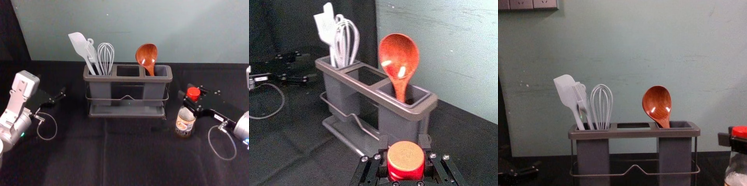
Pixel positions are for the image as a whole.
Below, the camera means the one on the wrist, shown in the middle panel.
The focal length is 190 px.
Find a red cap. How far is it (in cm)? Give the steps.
Position in the image: (406, 160)
Edge pixels: (387, 160), (425, 160)
Apparent size = 425 - 387 = 38 px
True size ≈ 2.6 cm
Distance from the camera = focal length · true size / apparent size = 190 · 2.6 / 38 = 13.0 cm
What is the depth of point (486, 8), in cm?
64.7
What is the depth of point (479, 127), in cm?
43.3
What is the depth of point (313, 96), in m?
0.525
